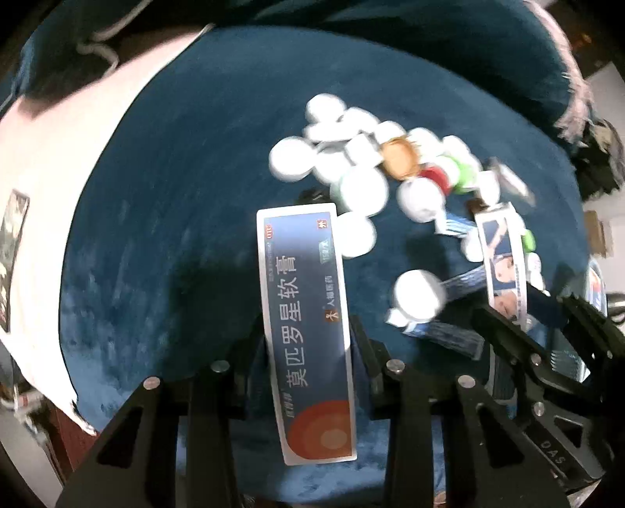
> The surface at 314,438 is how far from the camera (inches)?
3.4 in.
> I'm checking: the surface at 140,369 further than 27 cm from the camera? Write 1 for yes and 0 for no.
0
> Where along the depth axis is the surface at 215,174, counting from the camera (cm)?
Maybe 16.1 cm.
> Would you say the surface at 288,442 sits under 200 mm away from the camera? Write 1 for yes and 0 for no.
1
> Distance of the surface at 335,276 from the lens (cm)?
Its depth is about 10.3 cm.
